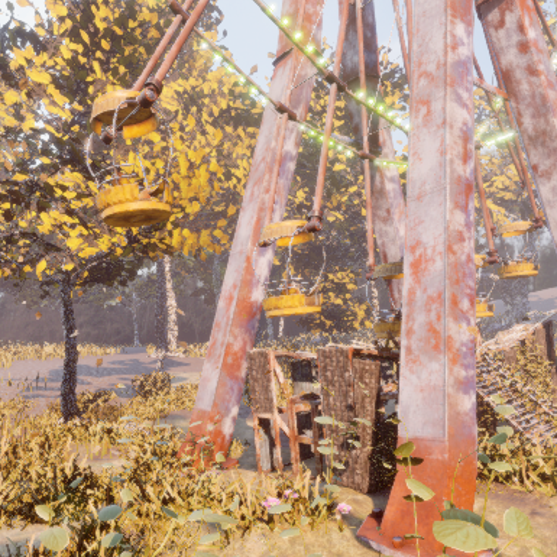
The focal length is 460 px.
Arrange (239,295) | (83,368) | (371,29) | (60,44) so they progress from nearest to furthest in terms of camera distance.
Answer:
(239,295), (60,44), (371,29), (83,368)

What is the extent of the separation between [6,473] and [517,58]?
22.6 m

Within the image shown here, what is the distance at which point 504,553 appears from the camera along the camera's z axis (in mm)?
9281

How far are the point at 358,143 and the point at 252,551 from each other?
17.5 meters

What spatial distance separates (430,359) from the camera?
10.7 m

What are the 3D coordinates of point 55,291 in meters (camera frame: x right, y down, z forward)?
(-34.04, 2.02, 66.62)

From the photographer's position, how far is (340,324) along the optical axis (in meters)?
40.7

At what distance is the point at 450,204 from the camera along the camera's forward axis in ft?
39.2

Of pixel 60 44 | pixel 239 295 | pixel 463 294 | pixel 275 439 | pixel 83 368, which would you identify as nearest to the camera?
pixel 463 294

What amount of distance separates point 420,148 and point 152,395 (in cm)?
1947

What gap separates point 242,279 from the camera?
55.2 feet

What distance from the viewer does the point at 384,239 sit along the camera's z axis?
24.3 meters

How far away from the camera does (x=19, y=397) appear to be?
2581 centimetres

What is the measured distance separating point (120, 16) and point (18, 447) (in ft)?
56.7

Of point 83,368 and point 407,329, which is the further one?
point 83,368

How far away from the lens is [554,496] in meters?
11.3

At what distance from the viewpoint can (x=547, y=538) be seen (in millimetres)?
9794

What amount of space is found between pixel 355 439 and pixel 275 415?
2926mm

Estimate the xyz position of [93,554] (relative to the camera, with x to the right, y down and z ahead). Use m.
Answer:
(-3.38, 5.08, 7.52)

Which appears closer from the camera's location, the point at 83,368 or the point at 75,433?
the point at 75,433

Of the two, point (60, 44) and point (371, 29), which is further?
point (371, 29)

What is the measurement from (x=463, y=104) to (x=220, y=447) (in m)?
12.2

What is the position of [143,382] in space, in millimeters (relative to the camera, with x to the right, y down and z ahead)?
(-9303, 7230, 30257)
